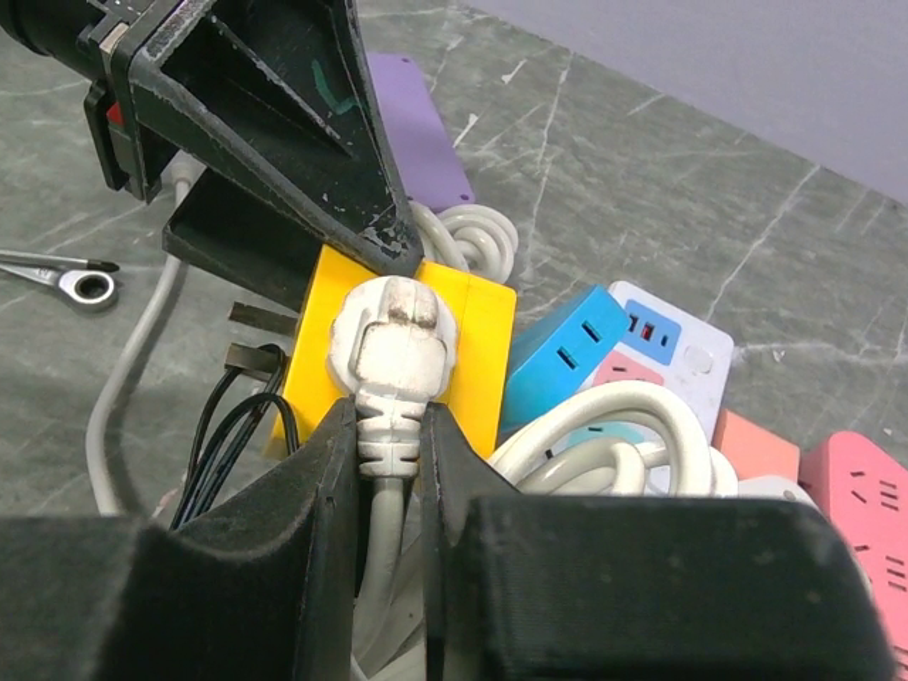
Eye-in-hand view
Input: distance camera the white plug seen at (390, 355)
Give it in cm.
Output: 13.0 cm.
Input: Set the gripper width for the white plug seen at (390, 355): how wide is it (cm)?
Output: 2.6 cm.
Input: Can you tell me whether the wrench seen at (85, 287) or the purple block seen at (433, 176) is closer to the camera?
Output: The wrench.
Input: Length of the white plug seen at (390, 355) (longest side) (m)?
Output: 0.042 m.
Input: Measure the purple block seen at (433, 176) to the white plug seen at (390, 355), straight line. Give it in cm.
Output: 30.2 cm.
